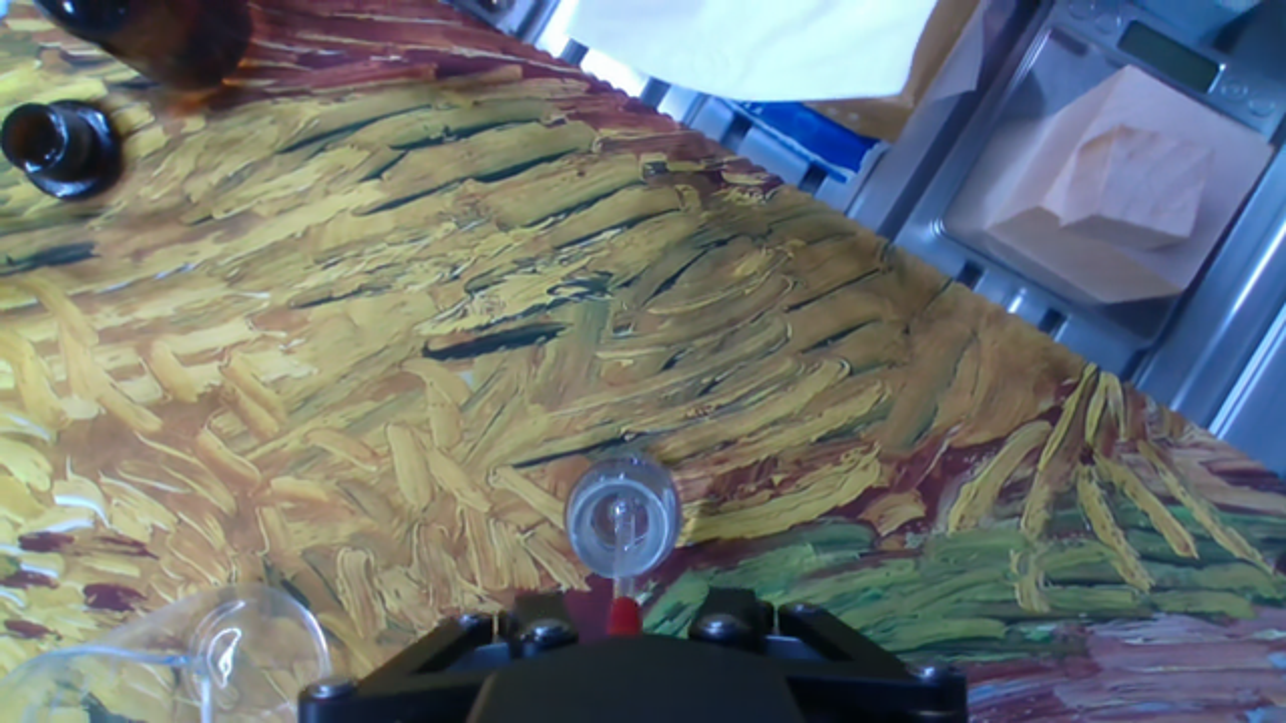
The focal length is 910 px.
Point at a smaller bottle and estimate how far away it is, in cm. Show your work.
Location: (61, 143)
Endpoints: (56, 103), (65, 199)
Size in the image = sqrt((65 - 56)^2 + (199 - 103)^2) = 96 px
Physical size ≈ 4.2 cm
Distance = focal length * physical size / size in the image = 910 * 4.2 / 96 = 39.8 cm
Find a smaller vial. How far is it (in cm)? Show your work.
Location: (623, 503)
Endpoints: (609, 460), (638, 574)
Size in the image = sqrt((638 - 609)^2 + (574 - 460)^2) = 118 px
Physical size ≈ 4.4 cm
Distance = focal length * physical size / size in the image = 910 * 4.4 / 118 = 33.9 cm
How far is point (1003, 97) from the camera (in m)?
0.39
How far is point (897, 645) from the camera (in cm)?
38.9
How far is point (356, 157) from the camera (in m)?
0.40
